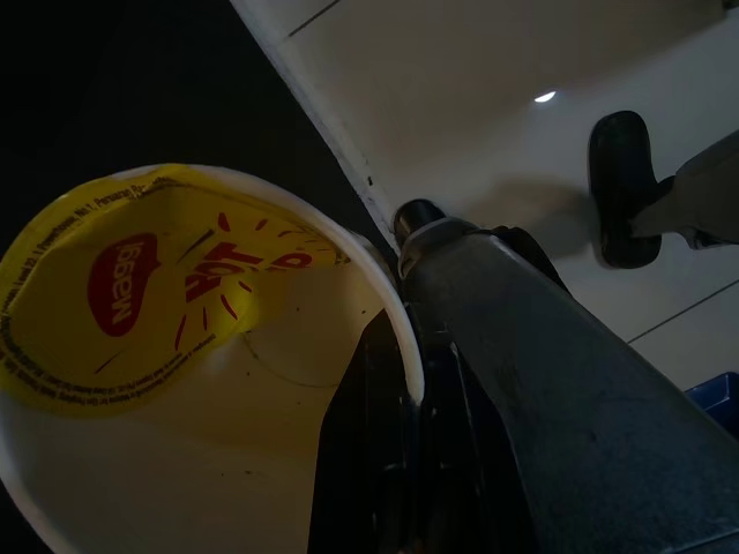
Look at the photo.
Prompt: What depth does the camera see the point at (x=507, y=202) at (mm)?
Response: 598 millimetres

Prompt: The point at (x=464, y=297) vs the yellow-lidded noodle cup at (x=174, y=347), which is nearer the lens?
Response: the yellow-lidded noodle cup at (x=174, y=347)

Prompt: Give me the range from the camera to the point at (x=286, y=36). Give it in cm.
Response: 53 centimetres

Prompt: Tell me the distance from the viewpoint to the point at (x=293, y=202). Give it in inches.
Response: 3 inches

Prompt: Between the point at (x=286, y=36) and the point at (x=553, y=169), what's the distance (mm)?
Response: 356 millimetres

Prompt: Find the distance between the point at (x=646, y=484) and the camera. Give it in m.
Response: 0.10 metres

